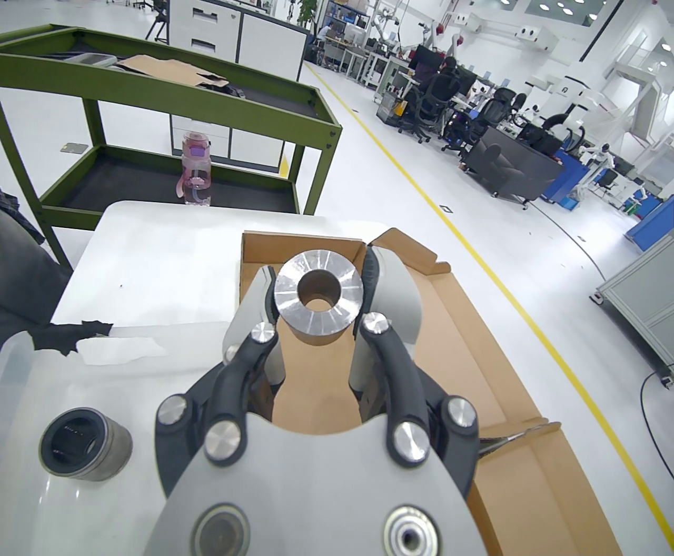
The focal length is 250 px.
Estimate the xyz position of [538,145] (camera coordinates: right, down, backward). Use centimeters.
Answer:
(257.2, -150.9, -288.2)

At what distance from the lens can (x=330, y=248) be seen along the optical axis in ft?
1.516

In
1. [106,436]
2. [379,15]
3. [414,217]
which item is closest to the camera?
[106,436]

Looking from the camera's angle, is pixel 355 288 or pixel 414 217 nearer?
pixel 355 288

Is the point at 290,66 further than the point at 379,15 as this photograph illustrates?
No

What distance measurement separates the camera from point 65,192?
0.643 metres

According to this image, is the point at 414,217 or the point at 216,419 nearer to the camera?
the point at 216,419

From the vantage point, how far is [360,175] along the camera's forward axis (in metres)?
2.266

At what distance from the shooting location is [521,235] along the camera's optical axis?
8.380ft

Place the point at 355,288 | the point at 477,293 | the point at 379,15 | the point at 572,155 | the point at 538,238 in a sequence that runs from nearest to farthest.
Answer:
the point at 355,288
the point at 477,293
the point at 538,238
the point at 572,155
the point at 379,15

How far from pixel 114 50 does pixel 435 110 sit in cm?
416.3

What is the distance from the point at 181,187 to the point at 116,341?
674mm

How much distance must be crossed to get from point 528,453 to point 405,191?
2.250 metres

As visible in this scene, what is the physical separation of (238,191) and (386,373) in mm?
932

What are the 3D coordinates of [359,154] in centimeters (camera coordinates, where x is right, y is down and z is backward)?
(31.3, -119.9, -261.5)

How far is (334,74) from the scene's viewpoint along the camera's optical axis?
5454 mm

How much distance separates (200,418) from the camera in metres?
0.071

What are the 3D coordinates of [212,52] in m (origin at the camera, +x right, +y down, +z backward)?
(-0.657, -1.218, -1.342)

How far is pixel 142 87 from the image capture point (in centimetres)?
43.0

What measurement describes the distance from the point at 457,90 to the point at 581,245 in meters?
2.730

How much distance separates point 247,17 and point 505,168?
3.091 m

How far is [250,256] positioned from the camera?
1.429 feet

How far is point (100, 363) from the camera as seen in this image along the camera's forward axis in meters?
0.254
